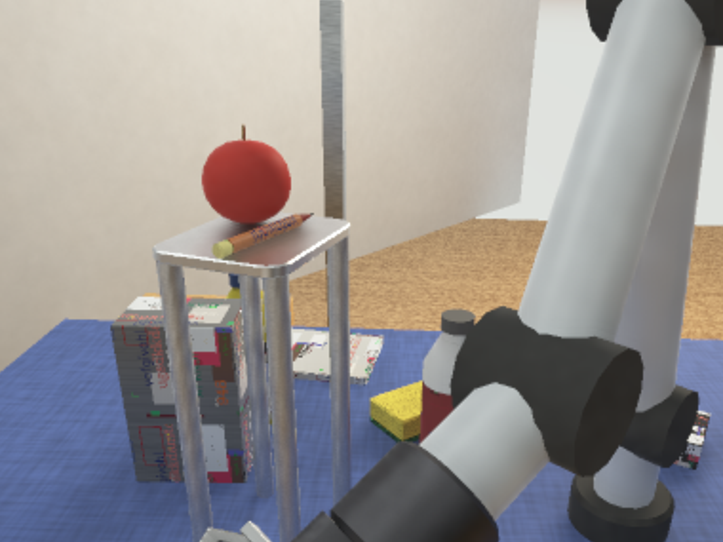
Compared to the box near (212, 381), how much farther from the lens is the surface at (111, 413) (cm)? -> Approximately 15.5 cm
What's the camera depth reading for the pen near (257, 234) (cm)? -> Approximately 44.1 cm
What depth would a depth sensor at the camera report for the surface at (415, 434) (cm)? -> Approximately 68.1 cm
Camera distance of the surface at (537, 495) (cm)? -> Approximately 59.9 cm
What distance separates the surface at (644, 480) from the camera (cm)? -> Approximately 51.9 cm
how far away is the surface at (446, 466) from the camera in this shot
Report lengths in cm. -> Approximately 28.6 cm
